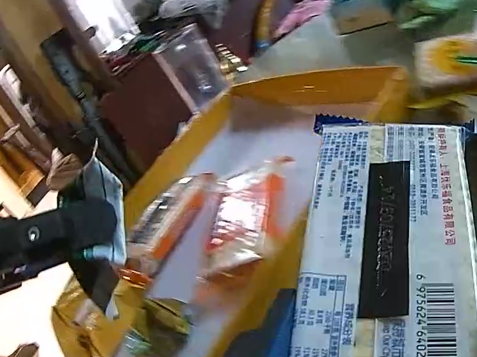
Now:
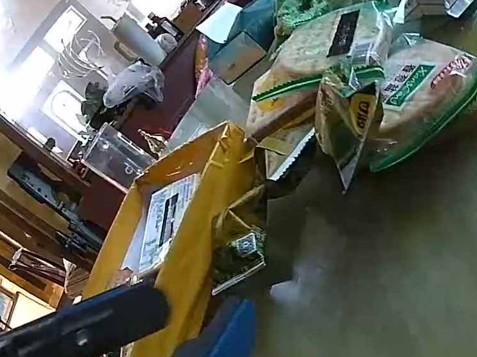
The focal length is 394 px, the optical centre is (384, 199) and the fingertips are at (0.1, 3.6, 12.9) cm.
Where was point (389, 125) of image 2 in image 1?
out of view
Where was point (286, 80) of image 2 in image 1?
out of view
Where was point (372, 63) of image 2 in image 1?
out of view
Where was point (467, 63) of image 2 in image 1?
out of view
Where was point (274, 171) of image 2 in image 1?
[476, 126]
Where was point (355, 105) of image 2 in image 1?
out of view
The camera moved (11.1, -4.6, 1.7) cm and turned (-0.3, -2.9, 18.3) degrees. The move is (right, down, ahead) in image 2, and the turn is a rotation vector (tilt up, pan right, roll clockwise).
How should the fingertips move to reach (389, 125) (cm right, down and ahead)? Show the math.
In image 1: out of view, so can't triangulate
Estimated depth ≈ 19.2 cm
Right of the camera = (x - centre x) · depth / focal length = (389 - 384) · 19.2 / 394 = 0.2 cm
Down from the camera = (y - centre y) · depth / focal length = (125 - 199) · 19.2 / 394 = -3.6 cm
From the fingertips = (right, down, depth) - fingertips = (0.2, -3.6, 19.2) - (0.1, 3.6, 12.9) = (0.1, -7.2, 6.3) cm
If I closed now, would that point be between the fingertips? no
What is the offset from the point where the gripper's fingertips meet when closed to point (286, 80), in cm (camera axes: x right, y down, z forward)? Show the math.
In image 1: out of view, so can't triangulate
Estimated depth ≈ 23.7 cm
Right of the camera ≈ -6.2 cm
Down from the camera ≈ -7.6 cm
From the fingertips = (right, down, depth) - fingertips = (-6.2, -7.6, 23.7) - (0.1, 3.6, 12.9) = (-6.3, -11.2, 10.8) cm
If I closed now, would that point be between the fingertips? no
